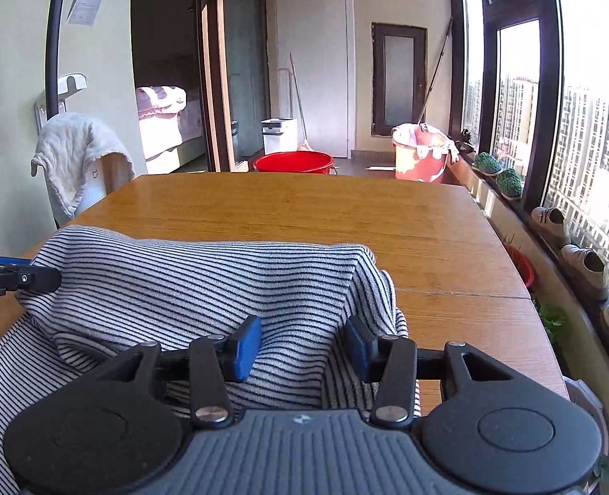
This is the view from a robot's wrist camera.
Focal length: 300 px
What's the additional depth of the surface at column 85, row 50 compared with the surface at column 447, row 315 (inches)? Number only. 13.6
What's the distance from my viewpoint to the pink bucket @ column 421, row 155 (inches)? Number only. 68.7
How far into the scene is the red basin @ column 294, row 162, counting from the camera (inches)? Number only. 53.9
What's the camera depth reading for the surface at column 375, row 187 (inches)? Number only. 16.7
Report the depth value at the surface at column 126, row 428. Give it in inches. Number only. 1.8
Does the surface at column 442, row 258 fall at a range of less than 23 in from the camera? yes
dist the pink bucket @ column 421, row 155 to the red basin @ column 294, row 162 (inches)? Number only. 34.5
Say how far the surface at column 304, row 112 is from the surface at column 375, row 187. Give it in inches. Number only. 83.4
